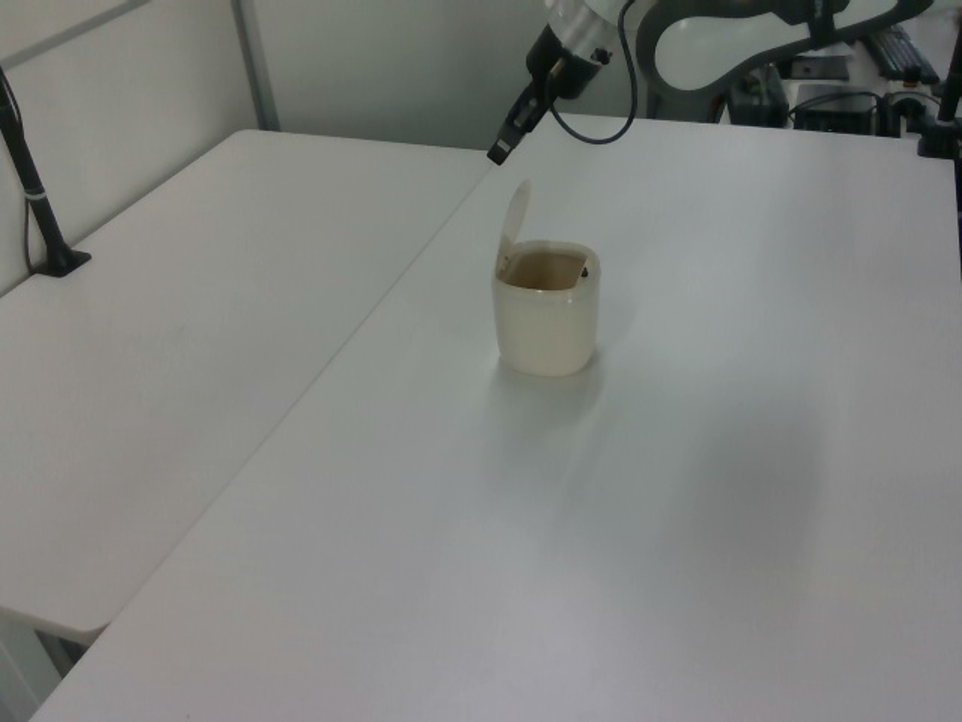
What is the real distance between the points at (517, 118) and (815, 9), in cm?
32.7
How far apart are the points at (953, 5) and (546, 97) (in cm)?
39.4
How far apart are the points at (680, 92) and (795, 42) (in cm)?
10.8
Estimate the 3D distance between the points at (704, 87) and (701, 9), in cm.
6.9
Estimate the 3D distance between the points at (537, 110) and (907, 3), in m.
0.376
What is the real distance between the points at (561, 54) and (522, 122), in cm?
8.2
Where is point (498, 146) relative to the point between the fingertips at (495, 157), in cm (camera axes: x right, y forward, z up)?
0.3, -2.6, 0.7
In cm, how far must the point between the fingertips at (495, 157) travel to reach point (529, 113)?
9.6
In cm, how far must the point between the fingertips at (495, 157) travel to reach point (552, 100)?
10.3
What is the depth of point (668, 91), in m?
0.865
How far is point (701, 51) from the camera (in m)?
0.822
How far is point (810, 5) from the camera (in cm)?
79.1
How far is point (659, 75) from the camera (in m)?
0.852
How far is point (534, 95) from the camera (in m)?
0.998
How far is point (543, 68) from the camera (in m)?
0.978
